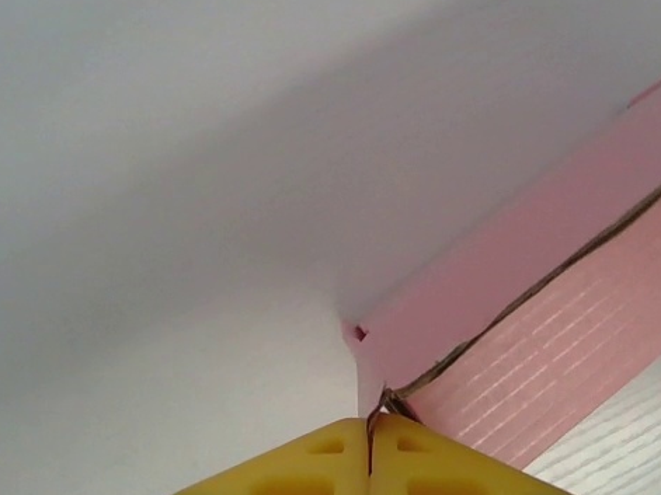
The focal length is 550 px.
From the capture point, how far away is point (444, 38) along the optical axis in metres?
0.227

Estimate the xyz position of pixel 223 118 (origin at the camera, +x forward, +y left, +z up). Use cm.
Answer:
(22.7, 4.3, 5.3)

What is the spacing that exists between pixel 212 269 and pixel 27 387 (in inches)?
3.29

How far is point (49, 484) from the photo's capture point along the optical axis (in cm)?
21.7

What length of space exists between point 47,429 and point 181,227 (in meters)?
0.092

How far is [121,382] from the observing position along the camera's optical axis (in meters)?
0.219

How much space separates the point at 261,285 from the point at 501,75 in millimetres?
132

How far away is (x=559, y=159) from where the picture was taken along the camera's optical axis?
22.2 cm

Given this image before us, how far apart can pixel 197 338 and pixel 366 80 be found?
0.409 ft

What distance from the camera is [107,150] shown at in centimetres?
22.7

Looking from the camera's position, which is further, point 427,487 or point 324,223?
point 324,223

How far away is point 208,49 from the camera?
229 millimetres

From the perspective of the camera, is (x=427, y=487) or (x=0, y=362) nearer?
(x=427, y=487)

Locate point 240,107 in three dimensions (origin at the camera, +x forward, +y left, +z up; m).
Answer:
(0.227, 0.036, 0.057)

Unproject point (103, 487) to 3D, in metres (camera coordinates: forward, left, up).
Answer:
(0.216, 0.087, -0.092)

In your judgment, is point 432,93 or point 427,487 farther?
point 432,93

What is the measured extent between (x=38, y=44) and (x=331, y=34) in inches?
4.73

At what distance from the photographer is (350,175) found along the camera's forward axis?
8.80 inches

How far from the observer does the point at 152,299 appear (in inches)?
8.72

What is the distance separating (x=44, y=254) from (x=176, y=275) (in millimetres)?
53

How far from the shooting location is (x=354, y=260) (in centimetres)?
22.1
